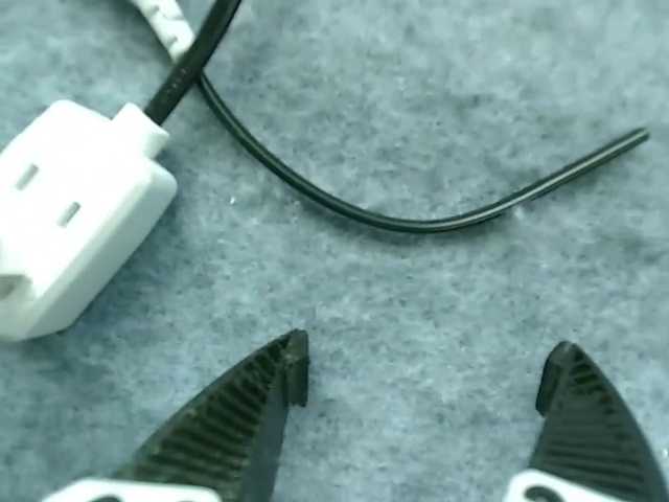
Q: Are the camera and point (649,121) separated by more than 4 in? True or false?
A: True.
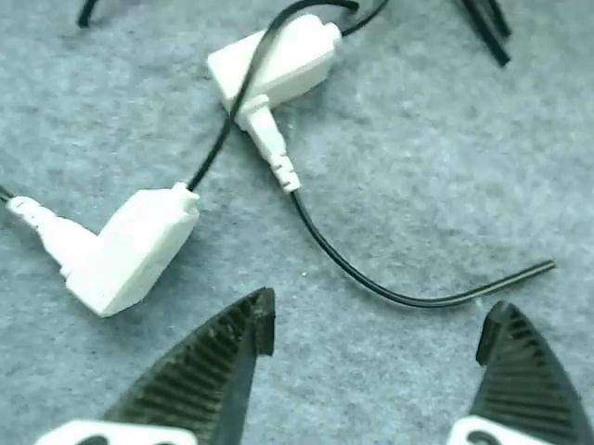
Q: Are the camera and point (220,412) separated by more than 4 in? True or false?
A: False.
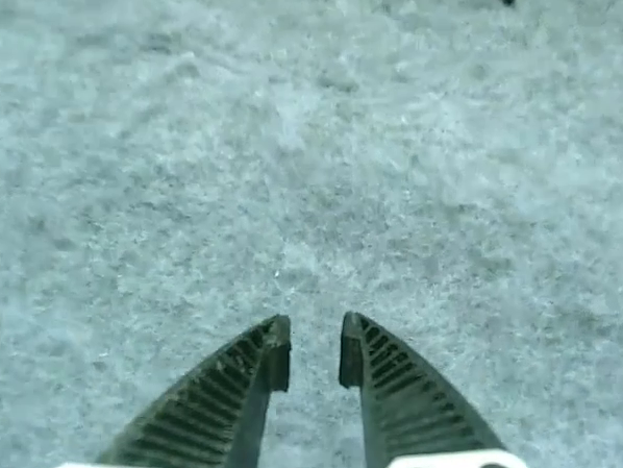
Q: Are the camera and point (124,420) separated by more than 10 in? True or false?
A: False.
